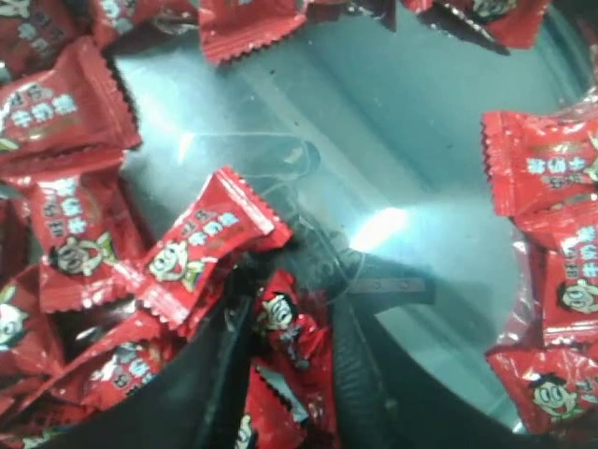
[INFO] TCP correction for the red candy near (543, 158): right by 2.6 inches; up by 1.6 inches
[INFO] forward gap from the jaw tips along the gripper's axis to the red candy near (543, 158): 0.7 inches
